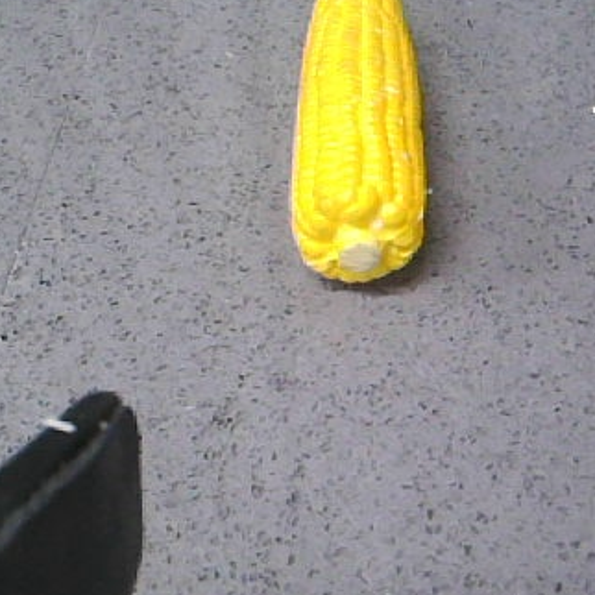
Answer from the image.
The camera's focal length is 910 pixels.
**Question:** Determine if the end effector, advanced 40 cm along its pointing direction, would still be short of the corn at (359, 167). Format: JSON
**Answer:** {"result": false}

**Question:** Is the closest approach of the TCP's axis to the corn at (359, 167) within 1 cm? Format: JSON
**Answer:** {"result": false}

